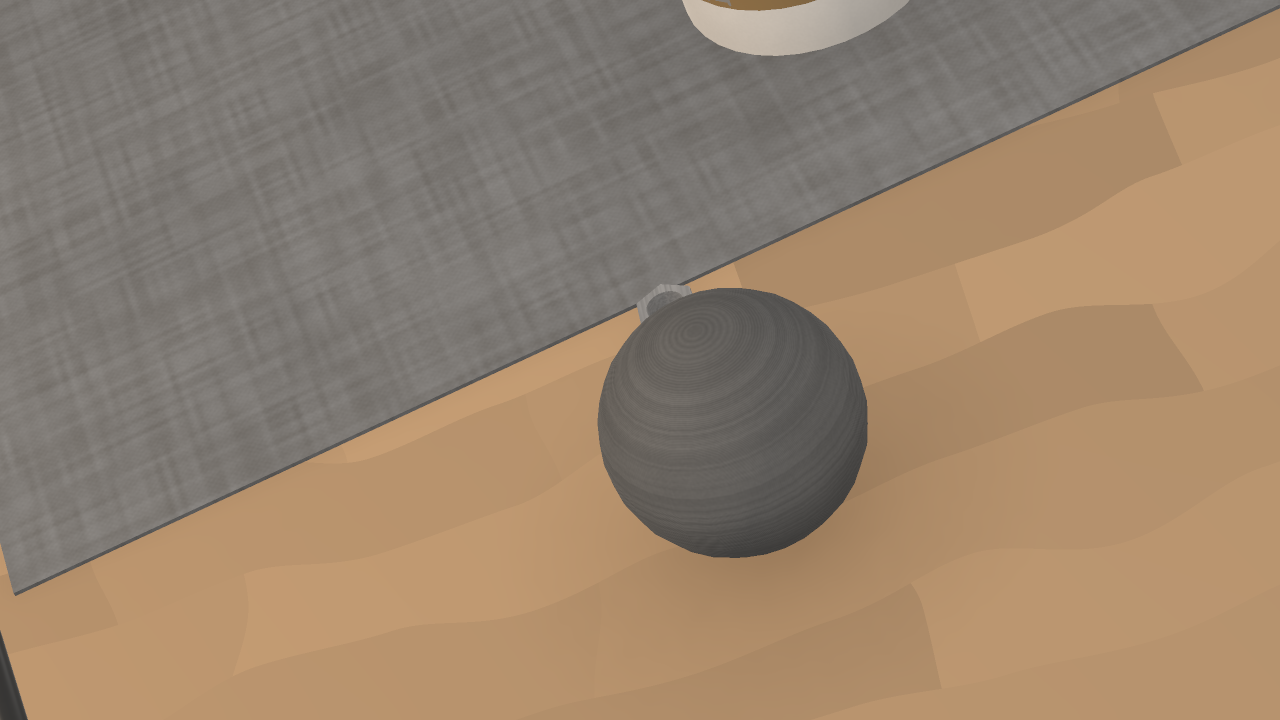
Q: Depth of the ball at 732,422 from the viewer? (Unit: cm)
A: About 72.5 cm.
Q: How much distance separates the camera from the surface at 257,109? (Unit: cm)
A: About 92.1 cm.
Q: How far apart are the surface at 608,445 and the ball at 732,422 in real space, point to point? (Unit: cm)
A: About 3.2 cm.
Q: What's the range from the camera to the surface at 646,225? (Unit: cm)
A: About 84.6 cm.
